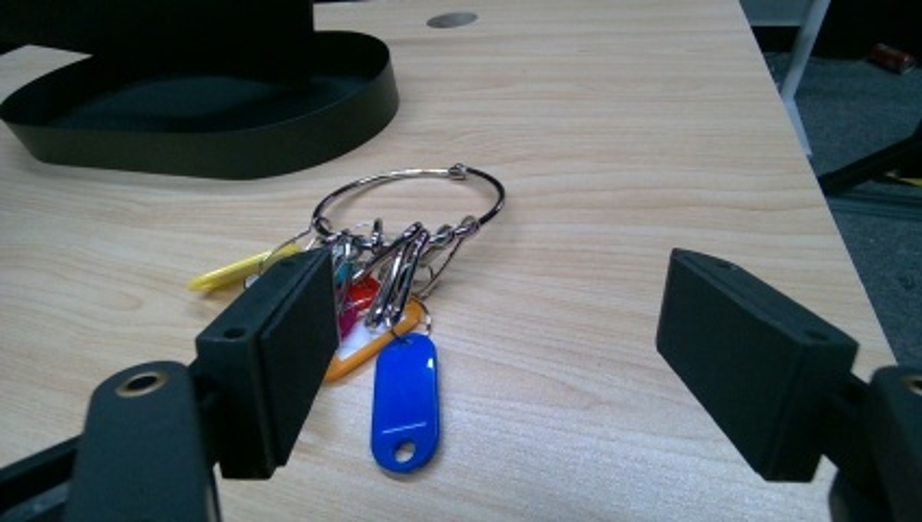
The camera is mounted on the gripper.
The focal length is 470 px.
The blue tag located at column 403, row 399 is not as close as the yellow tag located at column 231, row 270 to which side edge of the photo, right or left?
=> left
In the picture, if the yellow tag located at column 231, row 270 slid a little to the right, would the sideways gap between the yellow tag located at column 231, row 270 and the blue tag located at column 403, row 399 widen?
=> no
